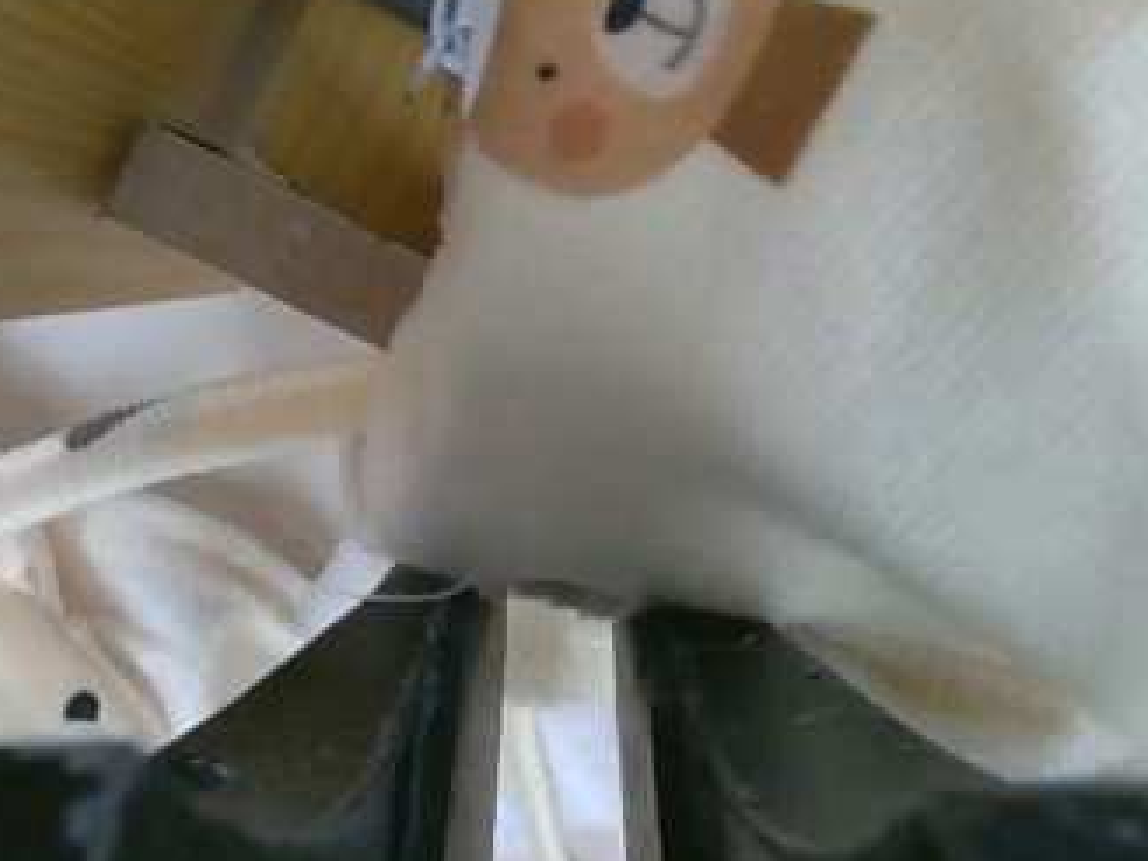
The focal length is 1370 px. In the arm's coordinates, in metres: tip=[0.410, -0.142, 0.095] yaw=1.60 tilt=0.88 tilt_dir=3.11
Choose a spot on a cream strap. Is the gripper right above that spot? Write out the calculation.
Cream strap: pixel (229, 421)
Going straight down, the gripper lands at: (562, 520)
Error right in the image ~ -0.033 m
Error up in the image ~ 0.012 m
Image right, in the arm's axes = (cos(yaw), sin(yaw)) = (cos(1.60), sin(1.60)) = (-0.029, 1.000)
Image up, in the arm's axes = (-sin(yaw), cos(yaw)) = (-1.000, -0.029)
Move = error right * image right + error up * image up = -0.033 * (-0.029, 1.000) + 0.012 * (-1.000, -0.029) = (-0.011, -0.033) m
Goal = tip + move = (0.410, -0.142) + (-0.011, -0.033) = (0.399, -0.175) m
Distance to move = sqrt((-0.011)**2 + (-0.033)**2) = 0.035 m
Lined up (within 0.02 m)? 0.035 >= 0.02, so no
